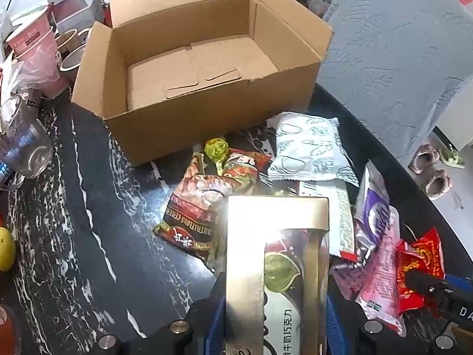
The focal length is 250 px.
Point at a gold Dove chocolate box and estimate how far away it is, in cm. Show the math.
Pixel: (277, 238)
Opposite edges: (226, 301), (326, 303)
Size in the image = √((326 − 226)² + (303 − 301)²) = 100 px
Physical size ≈ 4.1 cm
Depth = focal length × physical size / size in the image = 250 × 4.1 / 100 = 10.2 cm
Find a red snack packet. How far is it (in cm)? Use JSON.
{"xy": [423, 256], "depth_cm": 21.5}
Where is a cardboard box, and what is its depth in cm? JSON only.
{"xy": [197, 59], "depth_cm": 32.5}
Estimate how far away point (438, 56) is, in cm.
37.6
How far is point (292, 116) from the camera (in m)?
0.255
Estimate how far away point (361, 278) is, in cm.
21.9
